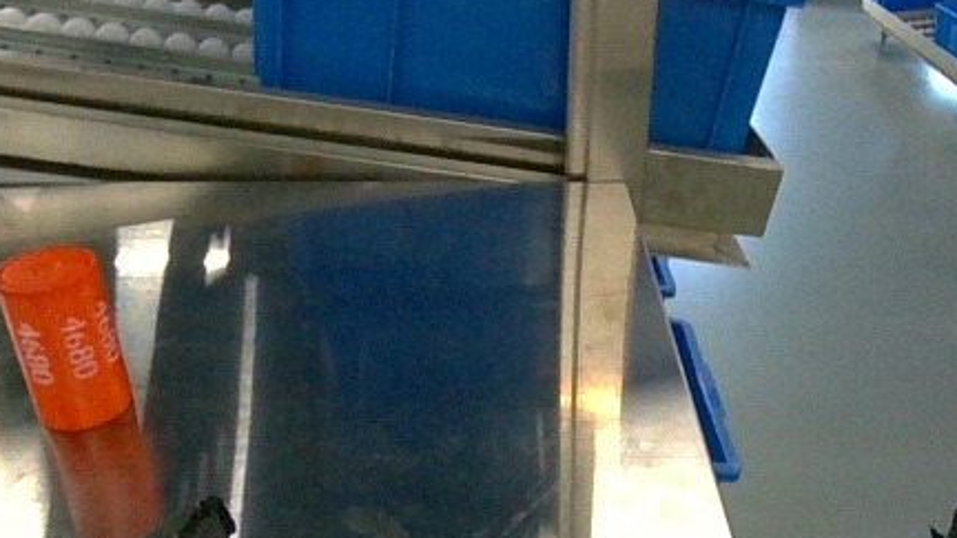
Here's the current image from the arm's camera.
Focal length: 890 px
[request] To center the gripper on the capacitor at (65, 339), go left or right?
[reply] left
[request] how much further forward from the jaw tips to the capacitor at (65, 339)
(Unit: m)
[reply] 0.280
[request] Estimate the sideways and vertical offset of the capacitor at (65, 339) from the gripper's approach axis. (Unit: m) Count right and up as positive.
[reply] -0.220, -0.148
